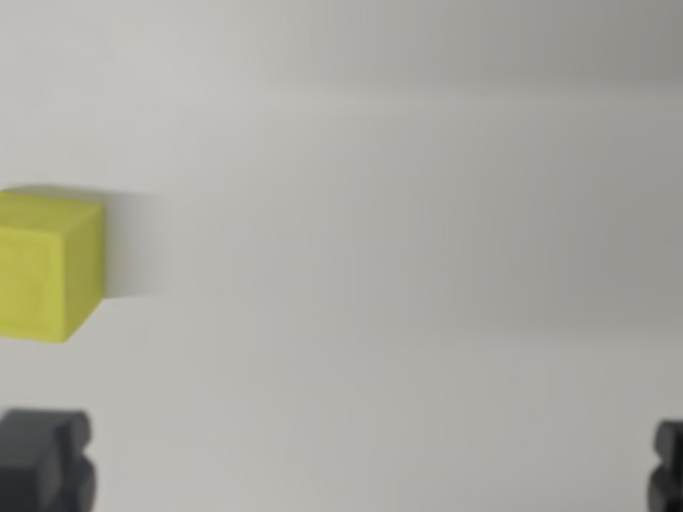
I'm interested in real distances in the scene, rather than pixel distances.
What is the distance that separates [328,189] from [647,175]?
157 mm

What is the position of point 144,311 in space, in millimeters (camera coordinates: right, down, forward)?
(-103, 29, 382)

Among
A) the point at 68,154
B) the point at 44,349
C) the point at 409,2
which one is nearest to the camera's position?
the point at 409,2

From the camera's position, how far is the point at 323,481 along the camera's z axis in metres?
0.41

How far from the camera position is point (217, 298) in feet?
1.24

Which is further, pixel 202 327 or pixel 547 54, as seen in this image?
pixel 202 327

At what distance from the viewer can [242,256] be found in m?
0.37

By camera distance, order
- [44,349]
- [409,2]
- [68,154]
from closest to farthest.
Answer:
[409,2] < [68,154] < [44,349]

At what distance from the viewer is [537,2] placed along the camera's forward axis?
326mm

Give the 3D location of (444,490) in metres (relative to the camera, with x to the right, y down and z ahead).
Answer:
(0.058, 0.132, 0.401)

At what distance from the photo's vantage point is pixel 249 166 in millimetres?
356

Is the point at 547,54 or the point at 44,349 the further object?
the point at 44,349

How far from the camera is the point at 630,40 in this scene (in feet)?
1.07

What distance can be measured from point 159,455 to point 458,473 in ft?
0.55

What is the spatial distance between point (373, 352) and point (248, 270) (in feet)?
0.26

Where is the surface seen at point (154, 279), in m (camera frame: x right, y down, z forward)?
(-0.097, 0.012, 0.376)

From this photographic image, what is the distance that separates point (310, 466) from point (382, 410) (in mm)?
53

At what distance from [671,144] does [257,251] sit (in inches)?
8.34

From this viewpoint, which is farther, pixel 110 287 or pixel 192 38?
pixel 110 287

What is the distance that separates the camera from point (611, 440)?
387 mm

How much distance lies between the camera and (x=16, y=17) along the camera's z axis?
1.122ft

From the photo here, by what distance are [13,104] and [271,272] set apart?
5.81 inches

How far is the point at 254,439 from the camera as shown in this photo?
39.9 centimetres
